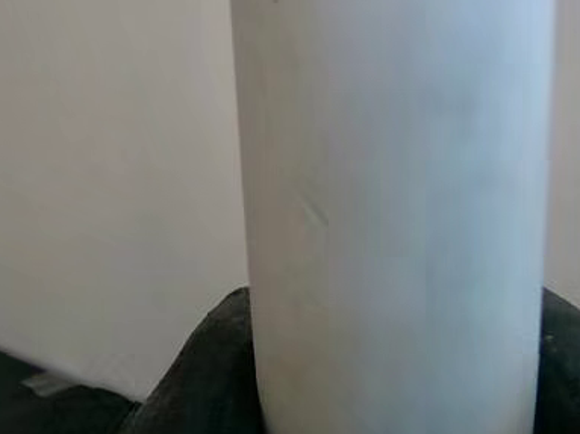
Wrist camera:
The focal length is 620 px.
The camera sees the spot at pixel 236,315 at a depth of 7.8 cm.
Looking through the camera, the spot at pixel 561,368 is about 6.3 cm away.
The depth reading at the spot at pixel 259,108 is 6.1 cm.
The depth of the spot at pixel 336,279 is 5.8 cm.
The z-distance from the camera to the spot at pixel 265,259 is 6.4 cm.
